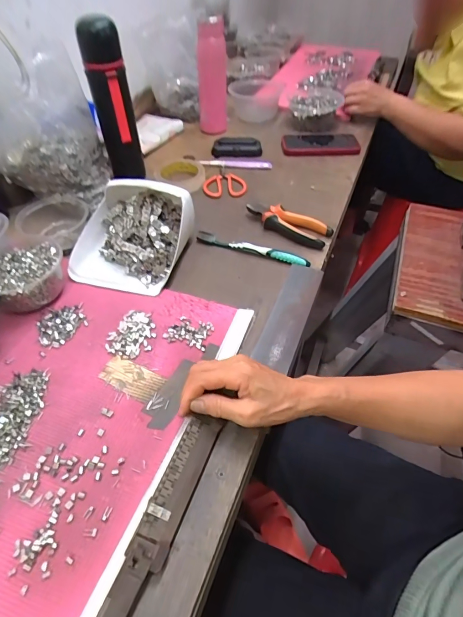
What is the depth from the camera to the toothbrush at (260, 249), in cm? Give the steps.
Opposite edges: (196, 236), (310, 263)
Physical size parallel to the image plane ≈ 18.6 cm
Apparent size = √((310 - 196)² + (263 - 236)²) = 117 px
Focal length ≈ 370 px
Distance = focal length · physical size / apparent size = 370 · 18.6 / 117 = 58.8 cm
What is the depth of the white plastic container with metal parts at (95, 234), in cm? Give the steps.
Opposite edges: (163, 182), (107, 288)
Physical size parallel to the image plane ≈ 18.1 cm
Apparent size = √((163 - 107)² + (288 - 182)²) = 120 px
Distance = focal length · physical size / apparent size = 370 · 18.1 / 120 = 55.8 cm
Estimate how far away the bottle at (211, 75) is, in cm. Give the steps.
Opposite edges: (212, 16), (211, 135)
Physical size parallel to the image plane ≈ 27.0 cm
Apparent size = √((212 - 211)² + (135 - 16)²) = 119 px
Distance = focal length · physical size / apparent size = 370 · 27.0 / 119 = 83.9 cm
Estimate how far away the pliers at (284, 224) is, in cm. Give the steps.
Opposite edges: (247, 204), (330, 237)
Physical size parallel to the image plane ≈ 15.1 cm
Apparent size = √((330 - 247)² + (237 - 204)²) = 89 px
Distance = focal length · physical size / apparent size = 370 · 15.1 / 89 = 62.8 cm
